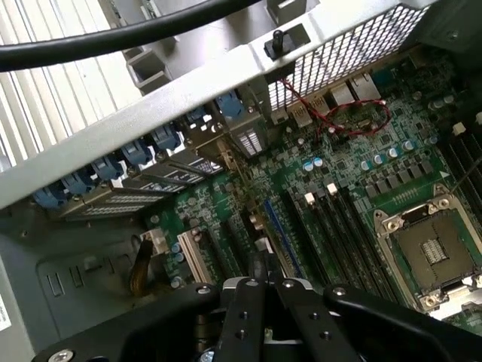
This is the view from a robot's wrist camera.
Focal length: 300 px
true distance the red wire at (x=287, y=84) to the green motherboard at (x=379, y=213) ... 15.7 centimetres
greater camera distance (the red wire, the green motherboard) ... The green motherboard
